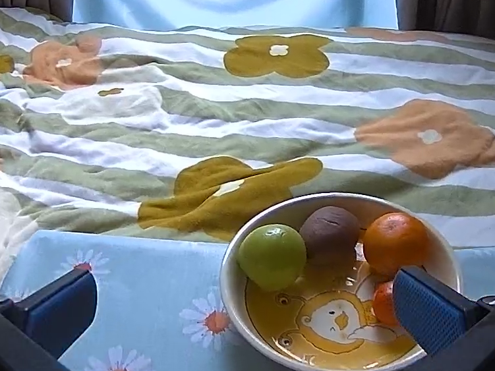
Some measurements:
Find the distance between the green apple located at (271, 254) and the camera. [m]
The camera is 0.382 m from the green apple located at (271, 254).

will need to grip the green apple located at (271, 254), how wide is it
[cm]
About 5.2 cm.

